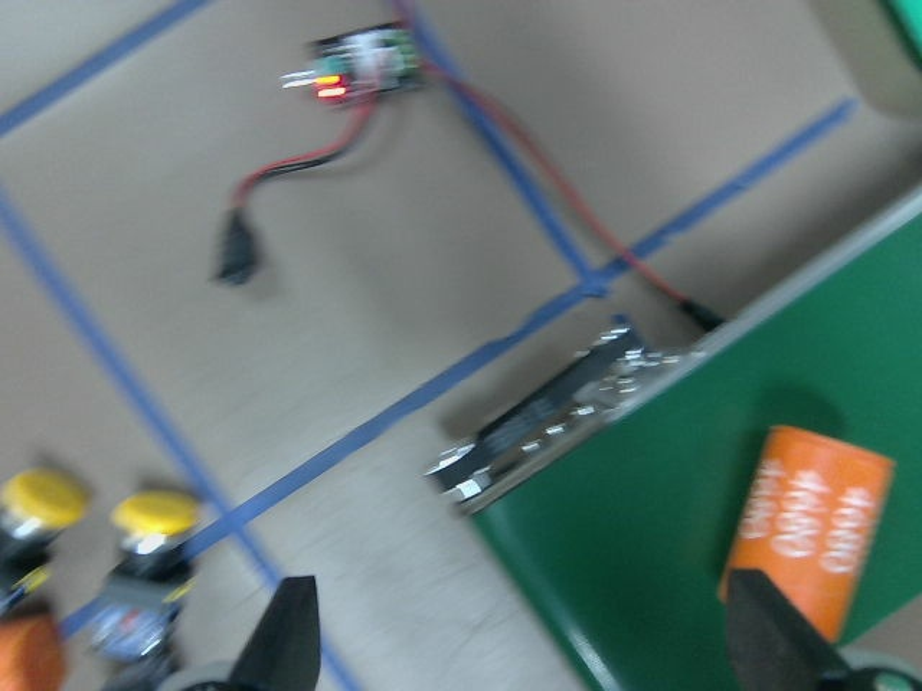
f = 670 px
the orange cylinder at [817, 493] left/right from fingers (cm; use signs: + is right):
13.9
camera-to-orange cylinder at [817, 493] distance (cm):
28.8
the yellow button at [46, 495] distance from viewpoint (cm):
33.0
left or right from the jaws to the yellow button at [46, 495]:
left
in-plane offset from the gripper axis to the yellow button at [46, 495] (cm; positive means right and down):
[-22.1, 3.5]
